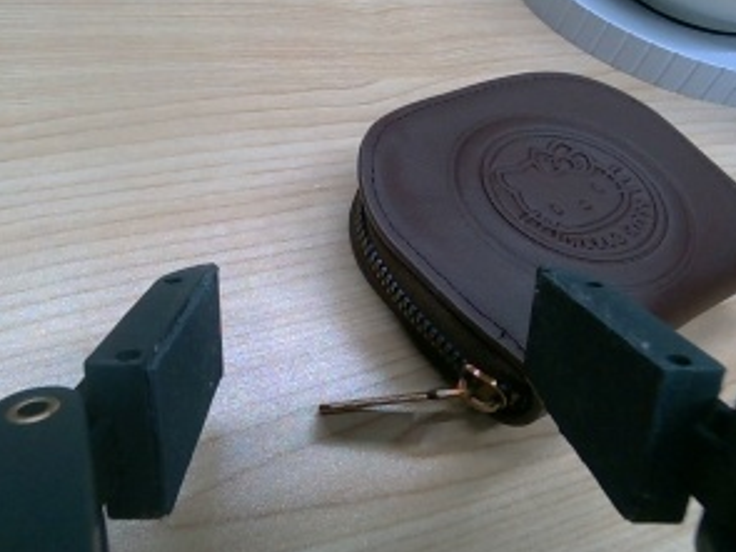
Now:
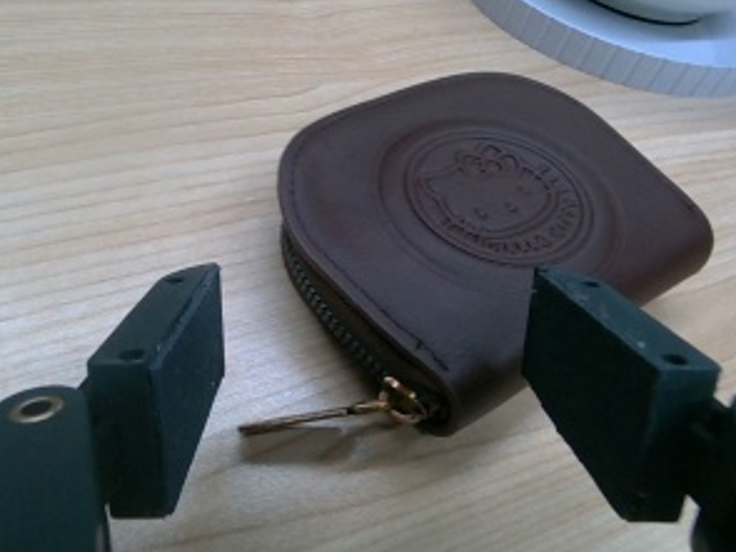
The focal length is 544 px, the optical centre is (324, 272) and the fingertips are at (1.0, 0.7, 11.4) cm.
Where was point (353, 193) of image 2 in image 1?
[430, 183]
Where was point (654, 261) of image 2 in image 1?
[727, 263]
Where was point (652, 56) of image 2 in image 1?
[709, 64]
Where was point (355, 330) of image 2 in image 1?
[435, 317]
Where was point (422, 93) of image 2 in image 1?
[493, 90]
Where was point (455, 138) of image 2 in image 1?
[527, 135]
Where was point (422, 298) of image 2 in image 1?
[504, 288]
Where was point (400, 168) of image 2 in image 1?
[475, 161]
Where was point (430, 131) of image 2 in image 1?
[502, 126]
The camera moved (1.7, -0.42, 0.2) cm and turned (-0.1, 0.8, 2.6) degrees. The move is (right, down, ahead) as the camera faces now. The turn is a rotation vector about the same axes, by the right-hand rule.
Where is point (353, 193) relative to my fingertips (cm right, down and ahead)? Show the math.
In image 1: (430, 183)
Lens distortion: small
With the camera's turn undone = (430, 183) rotated by (0.1, -0.8, -2.6) degrees = (418, 178)
Disparity in x = 418 - 353 = 65 px
Pixels from centre = 418 - 324 = 94 px
Depth = (focal length × move right - pixels from centre × move ahead) / disparity = (544 × 1.7 - 94 × 0.2) / 65 = (924.8 - 18.8) / 65 = 906 / 65 = 13.9 cm
Right of the camera = (x - centre x) × depth / focal length = (353 - 324) × 13.9 / 544 = 0.7 cm
Down from the camera = (y - centre y) × depth / focal length = (193 - 272) × 13.9 / 544 = -2.0 cm
From the fingertips = (right, down, depth) - fingertips = (0.7, -2.0, 13.9) - (1.0, 0.7, 11.4) = (-0.3, -2.7, 2.5) cm
Is that point where the fingertips would close? no
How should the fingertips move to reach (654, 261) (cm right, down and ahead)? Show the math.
In image 1: (727, 263)
Lens distortion: small
With the camera's turn undone = (727, 263) rotated by (0.1, -0.8, -2.6) degrees = (715, 244)
Disparity in x = 715 - 654 = 61 px
Pixels from centre = 715 - 324 = 391 px
Depth = (focal length × move right - pixels from centre × move ahead) / disparity = (544 × 1.7 - 391 × 0.2) / 61 = (924.8 - 78.2) / 61 = 846.6 / 61 = 13.9 cm
Right of the camera = (x - centre x) × depth / focal length = (654 - 324) × 13.9 / 544 = 8.4 cm
Down from the camera = (y - centre y) × depth / focal length = (261 - 272) × 13.9 / 544 = -0.3 cm
From the fingertips = (right, down, depth) - fingertips = (8.4, -0.3, 13.9) - (1.0, 0.7, 11.4) = (7.4, -1.0, 2.5) cm
Is that point where the fingertips would close? no
